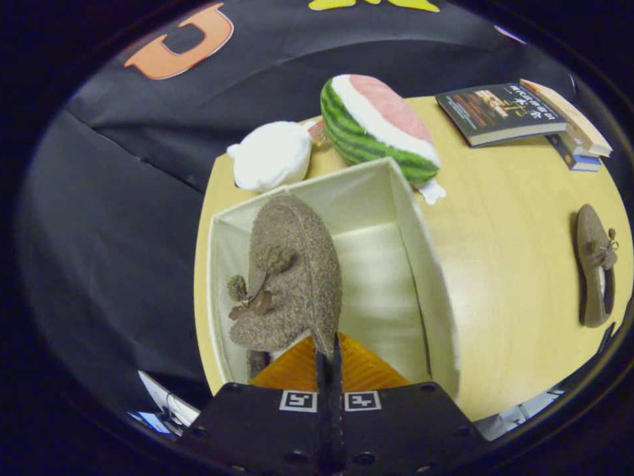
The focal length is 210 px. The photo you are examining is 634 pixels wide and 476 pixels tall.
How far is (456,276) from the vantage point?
24.2cm

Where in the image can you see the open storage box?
(428,277)

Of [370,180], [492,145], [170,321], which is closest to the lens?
[370,180]

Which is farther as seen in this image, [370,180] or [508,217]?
[508,217]

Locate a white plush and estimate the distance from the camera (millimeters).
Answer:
(271,155), 327 millimeters

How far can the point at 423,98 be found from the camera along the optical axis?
0.36 meters

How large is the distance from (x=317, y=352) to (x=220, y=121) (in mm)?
715

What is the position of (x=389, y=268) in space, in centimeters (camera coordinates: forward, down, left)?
(27.8, 4.8, -9.9)

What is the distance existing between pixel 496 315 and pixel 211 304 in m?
0.35

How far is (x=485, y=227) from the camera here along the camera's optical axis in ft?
0.80

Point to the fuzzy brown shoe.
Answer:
(293, 277)

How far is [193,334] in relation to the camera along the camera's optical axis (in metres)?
0.74

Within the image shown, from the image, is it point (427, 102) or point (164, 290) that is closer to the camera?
point (427, 102)

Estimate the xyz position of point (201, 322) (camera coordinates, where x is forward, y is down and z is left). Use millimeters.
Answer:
(404, 220, 275)

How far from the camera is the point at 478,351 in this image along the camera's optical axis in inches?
7.30

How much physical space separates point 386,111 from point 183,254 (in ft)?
2.88

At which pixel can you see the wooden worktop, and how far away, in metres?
[501,264], 0.214 metres

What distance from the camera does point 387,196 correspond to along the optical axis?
22.0 centimetres

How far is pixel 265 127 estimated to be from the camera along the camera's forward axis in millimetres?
351

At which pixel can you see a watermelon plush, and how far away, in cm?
[369, 125], 23.0 cm

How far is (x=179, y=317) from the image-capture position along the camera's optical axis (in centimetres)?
69.7

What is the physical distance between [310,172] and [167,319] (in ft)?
2.75
